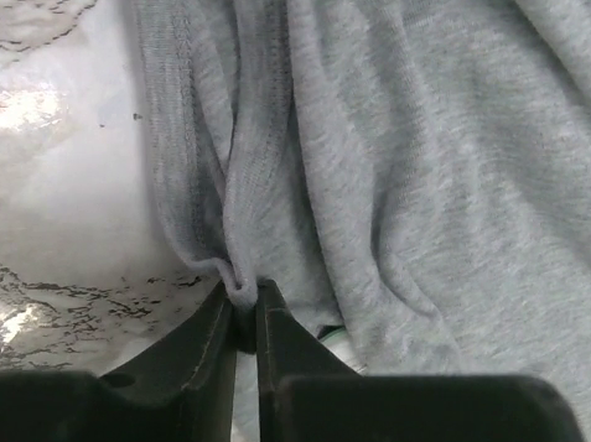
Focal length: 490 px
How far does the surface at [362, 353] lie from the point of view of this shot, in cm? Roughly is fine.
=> 17
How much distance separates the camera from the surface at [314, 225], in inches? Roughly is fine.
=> 6
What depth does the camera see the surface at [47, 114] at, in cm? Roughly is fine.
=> 12
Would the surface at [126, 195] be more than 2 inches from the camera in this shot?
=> Yep.
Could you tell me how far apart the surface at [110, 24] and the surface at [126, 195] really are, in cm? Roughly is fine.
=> 4
